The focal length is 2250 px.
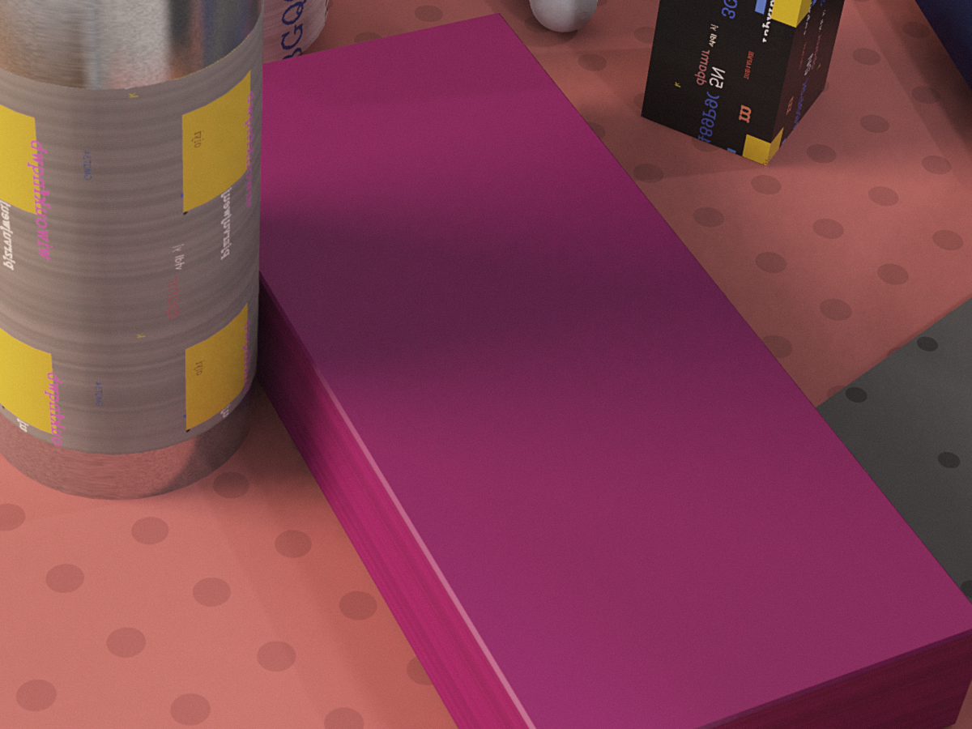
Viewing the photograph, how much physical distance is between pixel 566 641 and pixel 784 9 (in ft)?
0.685

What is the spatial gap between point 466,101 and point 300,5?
71 mm

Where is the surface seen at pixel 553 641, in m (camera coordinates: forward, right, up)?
(0.447, 0.013, -0.055)

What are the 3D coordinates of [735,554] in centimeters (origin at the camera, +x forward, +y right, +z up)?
(46.7, 5.2, -3.9)

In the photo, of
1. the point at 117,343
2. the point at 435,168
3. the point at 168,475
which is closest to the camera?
the point at 117,343

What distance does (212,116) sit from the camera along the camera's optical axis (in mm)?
447

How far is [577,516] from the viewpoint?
0.471m

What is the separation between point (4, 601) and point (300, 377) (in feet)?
0.267

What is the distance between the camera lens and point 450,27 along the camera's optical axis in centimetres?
59.4

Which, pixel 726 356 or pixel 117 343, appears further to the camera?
pixel 726 356

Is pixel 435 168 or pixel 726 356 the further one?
pixel 435 168

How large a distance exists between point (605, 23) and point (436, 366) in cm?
19.4

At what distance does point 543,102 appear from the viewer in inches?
22.57

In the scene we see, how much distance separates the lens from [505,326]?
1.679ft

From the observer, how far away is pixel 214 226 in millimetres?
467

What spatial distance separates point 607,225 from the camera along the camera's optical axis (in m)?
0.540

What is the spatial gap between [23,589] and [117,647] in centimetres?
2.6

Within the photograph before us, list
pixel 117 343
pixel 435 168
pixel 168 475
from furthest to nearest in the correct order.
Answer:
1. pixel 435 168
2. pixel 168 475
3. pixel 117 343

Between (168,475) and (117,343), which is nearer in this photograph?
(117,343)

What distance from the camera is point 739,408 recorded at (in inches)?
19.64

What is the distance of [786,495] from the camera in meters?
0.481

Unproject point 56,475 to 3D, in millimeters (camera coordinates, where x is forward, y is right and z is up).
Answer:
(507, -97, -25)

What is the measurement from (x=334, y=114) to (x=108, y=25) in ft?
0.480
